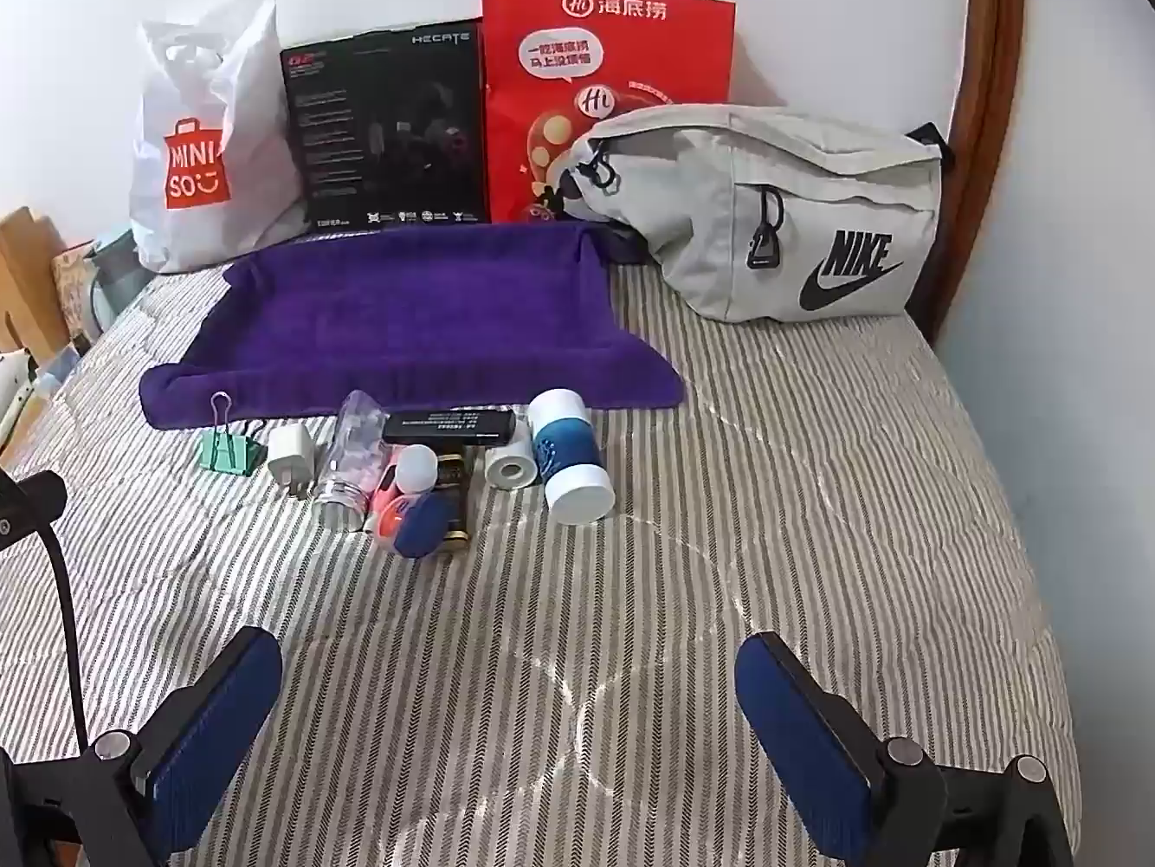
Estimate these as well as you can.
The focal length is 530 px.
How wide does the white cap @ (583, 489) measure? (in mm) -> Probably around 35 mm.
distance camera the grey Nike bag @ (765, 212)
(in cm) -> It's roughly 33 cm from the lens.
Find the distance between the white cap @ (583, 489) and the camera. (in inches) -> The white cap @ (583, 489) sits about 11 in away.
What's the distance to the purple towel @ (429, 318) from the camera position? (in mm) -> The purple towel @ (429, 318) sits about 416 mm away.
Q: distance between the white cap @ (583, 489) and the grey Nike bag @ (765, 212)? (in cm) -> Roughly 26 cm in a straight line.
